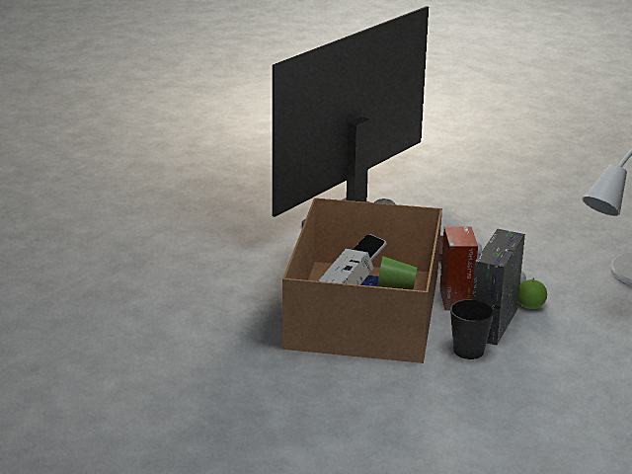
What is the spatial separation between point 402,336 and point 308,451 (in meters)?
0.375

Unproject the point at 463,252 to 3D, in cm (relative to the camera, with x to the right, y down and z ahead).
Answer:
(32.4, 3.4, 272.7)

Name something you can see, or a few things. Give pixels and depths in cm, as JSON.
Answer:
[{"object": "box", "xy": [457, 265], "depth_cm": 274.1}]

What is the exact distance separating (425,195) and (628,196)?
0.549 meters

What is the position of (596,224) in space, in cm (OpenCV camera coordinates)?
(72.1, -3.2, 319.4)

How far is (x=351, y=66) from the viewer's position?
9.789ft

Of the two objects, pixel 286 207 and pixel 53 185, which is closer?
pixel 286 207

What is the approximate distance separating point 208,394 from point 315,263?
1.950 feet

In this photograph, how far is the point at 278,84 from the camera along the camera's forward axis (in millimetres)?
2785

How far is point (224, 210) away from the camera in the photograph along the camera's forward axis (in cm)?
323.5

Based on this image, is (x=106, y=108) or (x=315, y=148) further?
(x=106, y=108)

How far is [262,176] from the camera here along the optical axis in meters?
3.433

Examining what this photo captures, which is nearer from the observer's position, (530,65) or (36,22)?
(530,65)

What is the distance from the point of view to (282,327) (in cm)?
261.5

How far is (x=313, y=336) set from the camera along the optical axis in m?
2.612

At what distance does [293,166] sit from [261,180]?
19.60 inches

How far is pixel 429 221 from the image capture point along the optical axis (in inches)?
113.73

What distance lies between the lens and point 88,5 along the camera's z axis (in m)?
4.854
